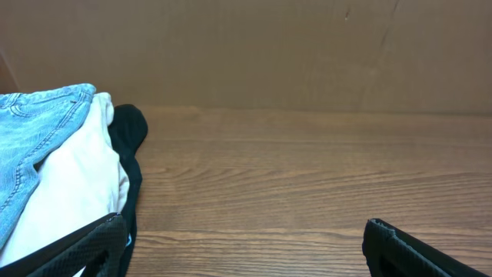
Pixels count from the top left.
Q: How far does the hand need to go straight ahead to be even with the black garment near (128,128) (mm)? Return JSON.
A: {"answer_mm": 346}
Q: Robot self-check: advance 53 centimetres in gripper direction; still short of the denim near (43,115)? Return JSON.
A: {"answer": false}
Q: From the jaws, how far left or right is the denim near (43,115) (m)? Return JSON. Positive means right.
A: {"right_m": -0.308}
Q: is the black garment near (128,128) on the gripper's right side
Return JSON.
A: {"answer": false}
